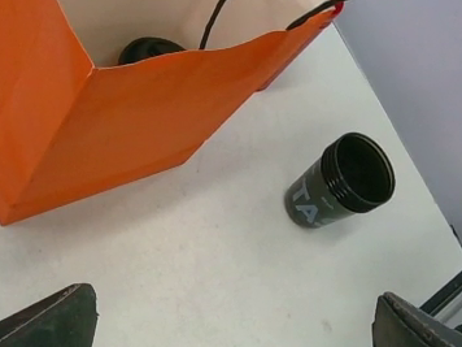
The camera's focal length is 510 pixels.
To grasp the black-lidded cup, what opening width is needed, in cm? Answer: 7.3 cm
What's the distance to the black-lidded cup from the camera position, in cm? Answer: 60.6 cm
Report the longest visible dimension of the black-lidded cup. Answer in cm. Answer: 13.4 cm
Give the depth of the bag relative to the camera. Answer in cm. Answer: 29.6 cm
